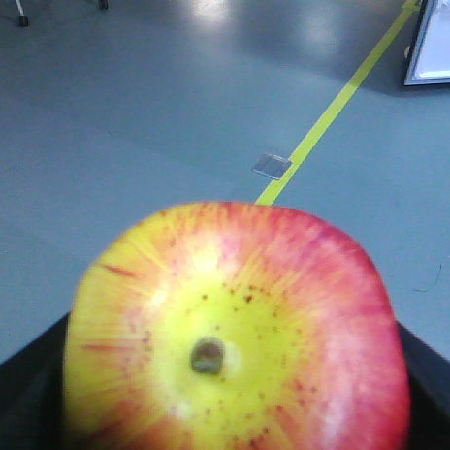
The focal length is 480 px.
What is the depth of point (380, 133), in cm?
193.1
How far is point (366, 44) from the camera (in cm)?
241.2
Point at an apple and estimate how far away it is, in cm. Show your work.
Position in the image: (232, 339)
Endpoints: (67, 333), (398, 333)
Span in pixels = 398 − 67 = 331 px
True span ≈ 6.4 cm
Depth = focal length × true span ÷ span in pixels = 480 × 6.4 ÷ 331 = 9.3 cm
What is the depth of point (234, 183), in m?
1.761
